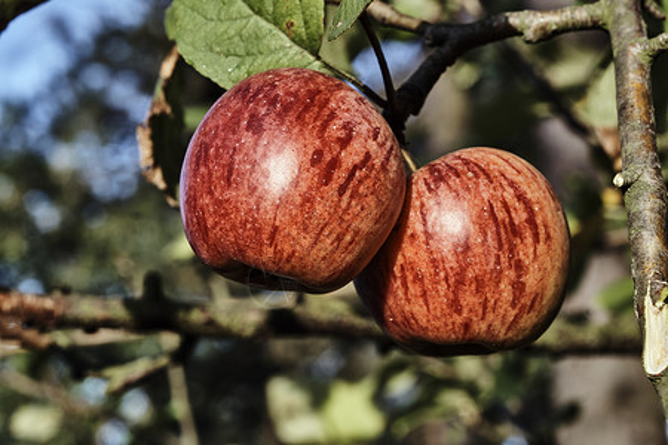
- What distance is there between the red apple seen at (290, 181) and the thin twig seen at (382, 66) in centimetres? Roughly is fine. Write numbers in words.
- Six centimetres
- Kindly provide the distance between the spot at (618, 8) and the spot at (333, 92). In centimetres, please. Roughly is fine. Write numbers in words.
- Ten centimetres
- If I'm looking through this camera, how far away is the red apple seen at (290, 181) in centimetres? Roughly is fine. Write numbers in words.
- Thirty-two centimetres
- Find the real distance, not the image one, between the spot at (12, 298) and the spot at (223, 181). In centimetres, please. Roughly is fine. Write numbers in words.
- Sixteen centimetres
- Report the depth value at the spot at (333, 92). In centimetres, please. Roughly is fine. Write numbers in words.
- Thirty-four centimetres
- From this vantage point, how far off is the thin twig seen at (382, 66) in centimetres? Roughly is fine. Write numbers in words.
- Thirty-five centimetres
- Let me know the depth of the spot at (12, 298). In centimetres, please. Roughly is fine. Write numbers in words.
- Forty-four centimetres
